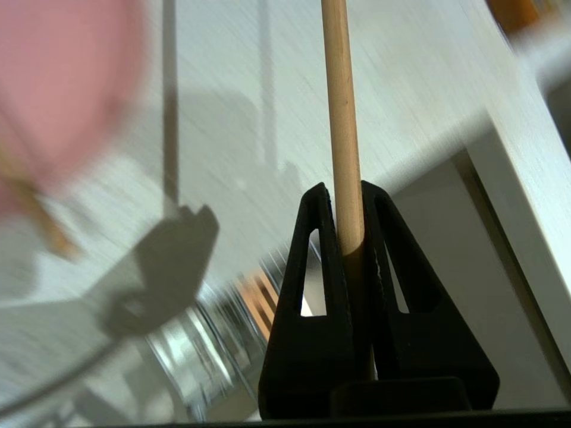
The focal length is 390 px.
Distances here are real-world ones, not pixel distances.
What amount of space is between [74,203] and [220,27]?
0.135 metres

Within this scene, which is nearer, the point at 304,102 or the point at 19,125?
the point at 19,125

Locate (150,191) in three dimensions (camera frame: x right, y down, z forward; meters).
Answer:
(-0.070, -0.012, 0.210)

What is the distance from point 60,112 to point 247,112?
0.098 metres

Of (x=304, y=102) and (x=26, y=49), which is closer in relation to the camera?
(x=26, y=49)

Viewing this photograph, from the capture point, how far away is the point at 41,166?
0.189m

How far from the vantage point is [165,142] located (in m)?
0.216

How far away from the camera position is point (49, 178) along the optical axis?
19.0 cm

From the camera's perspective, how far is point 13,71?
18.7cm

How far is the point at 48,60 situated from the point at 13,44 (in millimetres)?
14

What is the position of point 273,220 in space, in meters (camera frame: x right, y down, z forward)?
(-0.007, 0.004, 0.238)

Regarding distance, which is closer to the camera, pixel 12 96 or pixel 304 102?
pixel 12 96

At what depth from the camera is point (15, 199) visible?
7.25 inches

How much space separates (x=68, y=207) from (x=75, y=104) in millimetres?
50

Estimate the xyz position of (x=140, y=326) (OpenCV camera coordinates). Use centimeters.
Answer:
(-7.4, 5.8, 20.5)

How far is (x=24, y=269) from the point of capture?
0.184 meters

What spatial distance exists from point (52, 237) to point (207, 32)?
144 millimetres

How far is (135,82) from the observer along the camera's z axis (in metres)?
0.213

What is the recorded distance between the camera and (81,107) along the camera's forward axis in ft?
0.650

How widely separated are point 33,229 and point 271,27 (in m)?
0.184

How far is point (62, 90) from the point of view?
19.5cm
